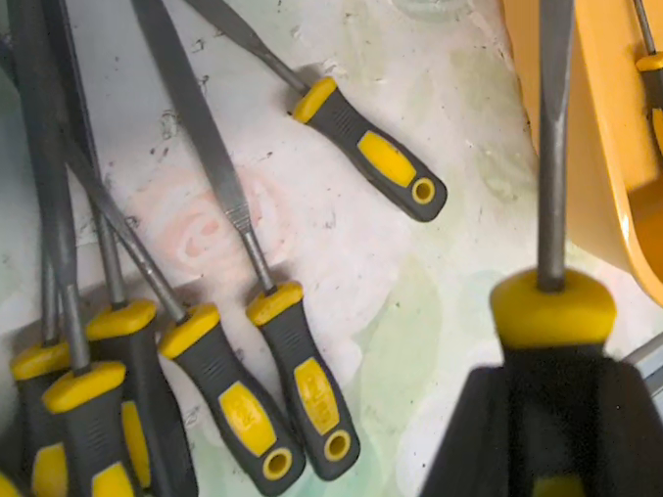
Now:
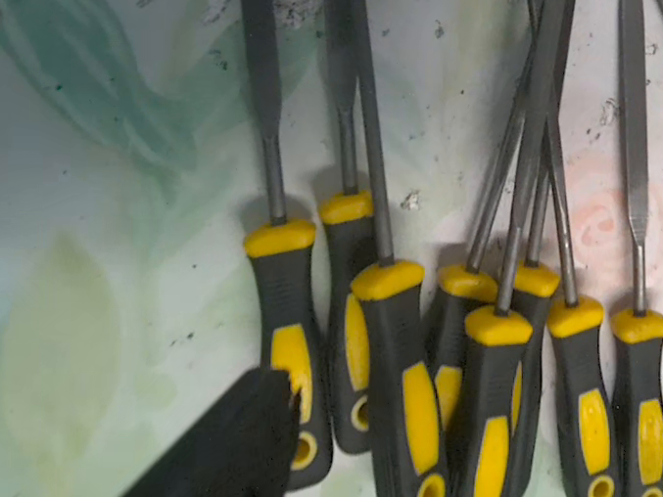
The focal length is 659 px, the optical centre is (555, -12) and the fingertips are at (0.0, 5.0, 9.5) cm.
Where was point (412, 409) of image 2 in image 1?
out of view
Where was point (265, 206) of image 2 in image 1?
out of view
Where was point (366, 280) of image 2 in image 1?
out of view
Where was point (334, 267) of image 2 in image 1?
out of view
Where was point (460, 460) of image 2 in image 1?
out of view
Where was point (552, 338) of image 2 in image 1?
[170, 361]
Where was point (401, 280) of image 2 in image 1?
out of view
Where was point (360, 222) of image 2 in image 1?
out of view
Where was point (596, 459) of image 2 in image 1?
[260, 440]
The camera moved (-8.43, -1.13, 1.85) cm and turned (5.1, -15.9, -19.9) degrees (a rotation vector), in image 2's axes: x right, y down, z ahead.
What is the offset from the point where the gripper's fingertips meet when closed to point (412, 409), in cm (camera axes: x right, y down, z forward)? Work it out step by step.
In image 1: out of view, so can't triangulate
Depth by eye ≈ 16.2 cm
Right of the camera ≈ -3.5 cm
Down from the camera ≈ 9.7 cm
Offset = (right, down, depth) - fingertips = (-3.5, 9.7, 16.2) - (0.0, 5.0, 9.5) = (-3.5, 4.7, 6.7) cm
Between the fingers? no
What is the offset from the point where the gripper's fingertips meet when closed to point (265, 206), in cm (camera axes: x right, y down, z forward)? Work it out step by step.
In image 1: out of view, so can't triangulate
Depth by eye ≈ 17.0 cm
Right of the camera ≈ -7.4 cm
Down from the camera ≈ 5.3 cm
Offset = (right, down, depth) - fingertips = (-7.4, 5.3, 17.0) - (0.0, 5.0, 9.5) = (-7.4, 0.3, 7.5) cm
Between the fingers? no
